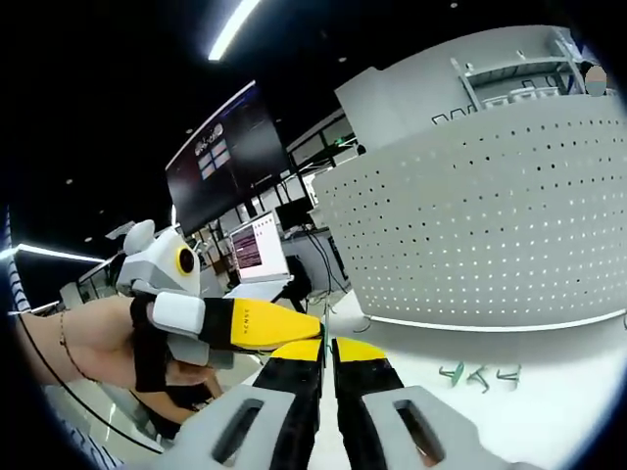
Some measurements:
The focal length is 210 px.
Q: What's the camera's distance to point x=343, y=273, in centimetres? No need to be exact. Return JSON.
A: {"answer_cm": 259}
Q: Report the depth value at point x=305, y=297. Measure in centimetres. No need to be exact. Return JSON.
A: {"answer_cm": 277}
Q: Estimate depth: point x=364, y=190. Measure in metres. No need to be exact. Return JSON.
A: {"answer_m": 0.36}
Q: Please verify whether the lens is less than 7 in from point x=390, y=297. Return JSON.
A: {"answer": false}
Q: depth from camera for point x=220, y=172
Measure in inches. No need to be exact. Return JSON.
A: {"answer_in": 24}
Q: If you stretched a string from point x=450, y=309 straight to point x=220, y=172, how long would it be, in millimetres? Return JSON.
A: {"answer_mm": 753}
